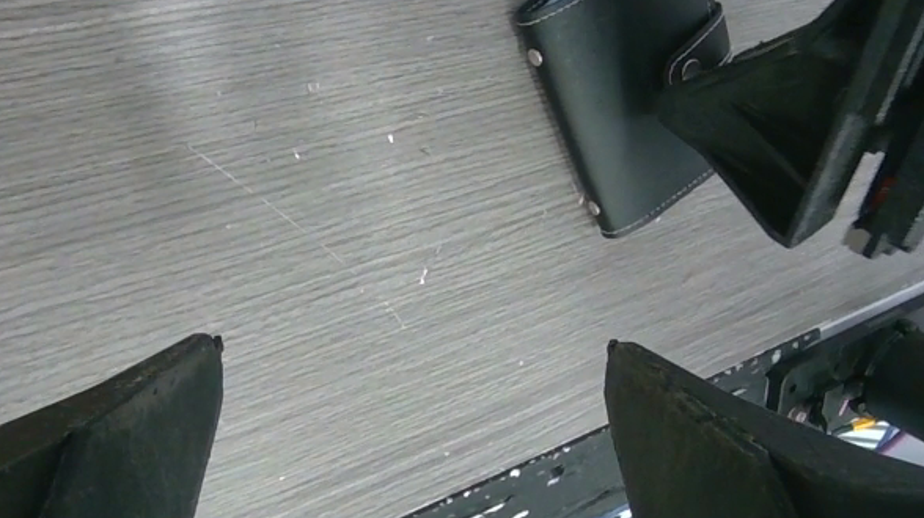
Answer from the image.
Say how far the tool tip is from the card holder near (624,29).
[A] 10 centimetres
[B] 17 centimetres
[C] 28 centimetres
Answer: B
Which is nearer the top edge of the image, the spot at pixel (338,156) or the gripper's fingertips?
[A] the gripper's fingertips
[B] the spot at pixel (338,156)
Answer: B
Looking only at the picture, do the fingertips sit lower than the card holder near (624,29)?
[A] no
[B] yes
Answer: B
